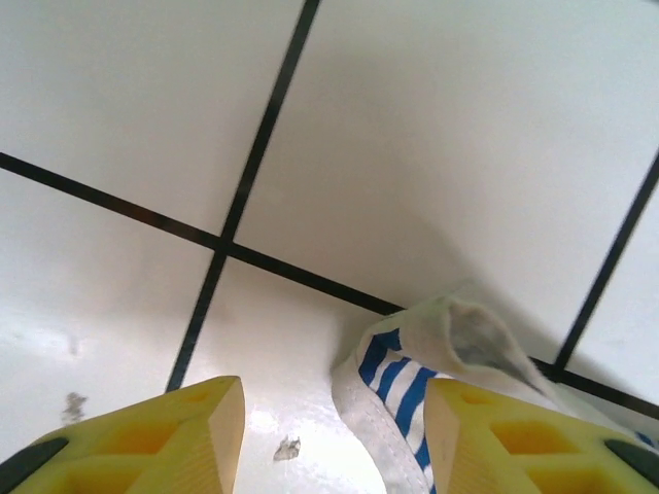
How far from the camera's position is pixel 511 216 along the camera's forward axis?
0.354 ft

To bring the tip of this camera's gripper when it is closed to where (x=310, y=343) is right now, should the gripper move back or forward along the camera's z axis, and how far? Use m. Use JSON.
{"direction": "forward", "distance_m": 0.020}

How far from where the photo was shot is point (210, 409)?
74 millimetres

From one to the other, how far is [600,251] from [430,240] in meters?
0.05

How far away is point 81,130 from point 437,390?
0.11m

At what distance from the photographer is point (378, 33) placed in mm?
102

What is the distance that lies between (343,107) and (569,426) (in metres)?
0.08

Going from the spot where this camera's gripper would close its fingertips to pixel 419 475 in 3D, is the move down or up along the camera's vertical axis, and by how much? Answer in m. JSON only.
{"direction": "down", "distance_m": 0.032}

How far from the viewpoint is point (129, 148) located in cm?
10.7

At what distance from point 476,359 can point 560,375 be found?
0.094ft

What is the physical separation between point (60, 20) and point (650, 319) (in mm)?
176

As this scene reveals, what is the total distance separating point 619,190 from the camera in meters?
0.11

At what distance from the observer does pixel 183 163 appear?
0.351 ft

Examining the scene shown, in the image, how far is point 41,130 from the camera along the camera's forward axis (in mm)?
106

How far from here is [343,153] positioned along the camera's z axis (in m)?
0.11

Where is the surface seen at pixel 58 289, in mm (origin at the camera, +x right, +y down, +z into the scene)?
(-75, 11, 112)

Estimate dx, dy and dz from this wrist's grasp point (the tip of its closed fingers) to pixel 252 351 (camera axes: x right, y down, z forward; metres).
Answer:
(-0.022, -0.006, 0.020)

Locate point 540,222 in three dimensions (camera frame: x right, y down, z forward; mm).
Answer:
(57, -7, 108)

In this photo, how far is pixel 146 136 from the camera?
0.348ft

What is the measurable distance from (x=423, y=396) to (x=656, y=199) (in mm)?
82

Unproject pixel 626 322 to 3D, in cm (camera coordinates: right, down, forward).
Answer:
(8.3, 2.0, 11.2)

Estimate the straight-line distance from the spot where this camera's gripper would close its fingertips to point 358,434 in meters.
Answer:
0.03
